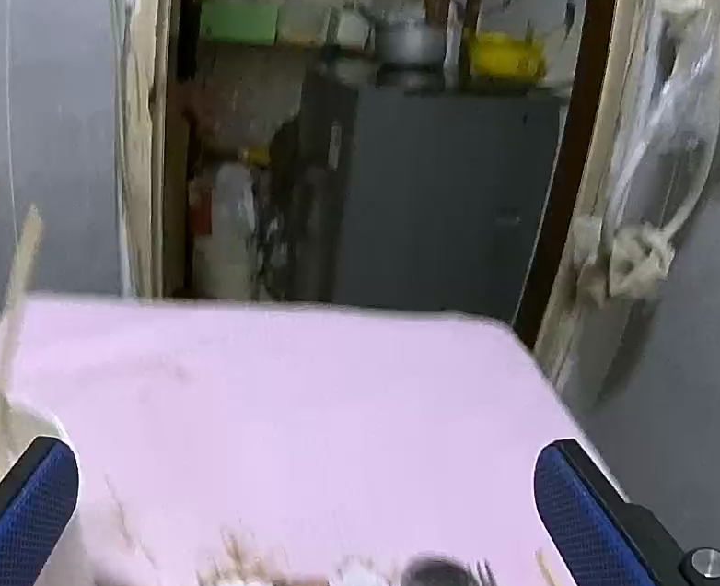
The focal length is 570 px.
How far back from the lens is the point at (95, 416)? I'd estimate 32.7 cm.
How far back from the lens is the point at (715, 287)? I'd estimate 74.3 cm.
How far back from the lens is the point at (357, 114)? I'd estimate 106.8 cm.
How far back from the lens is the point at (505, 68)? I'd estimate 121.5 cm.
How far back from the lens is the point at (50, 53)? I'd estimate 59.5 cm.
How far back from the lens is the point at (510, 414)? I'd estimate 42.2 cm.
